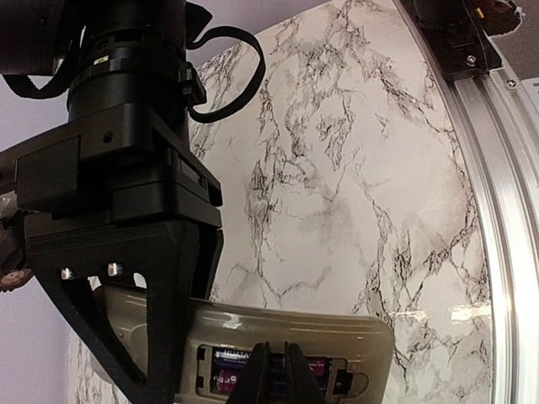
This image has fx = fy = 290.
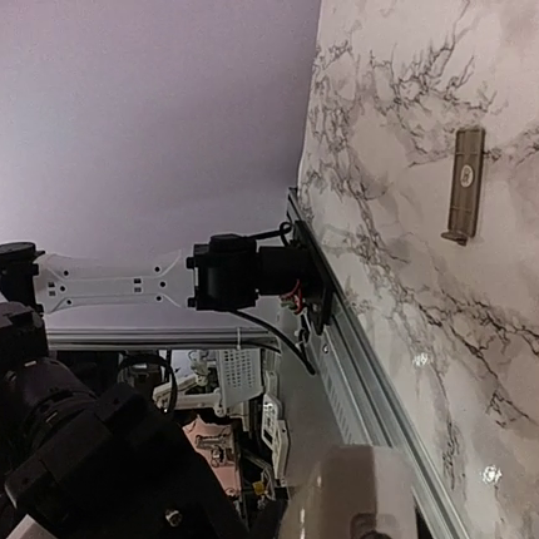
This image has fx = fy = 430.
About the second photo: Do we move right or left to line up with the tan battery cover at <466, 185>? right
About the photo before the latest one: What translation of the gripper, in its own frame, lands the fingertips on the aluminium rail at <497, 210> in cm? right 17.1, up 1.3, forward 9.6
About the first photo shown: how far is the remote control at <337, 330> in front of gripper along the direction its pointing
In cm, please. 0.6
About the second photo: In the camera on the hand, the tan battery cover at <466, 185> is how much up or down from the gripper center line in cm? up 4.6
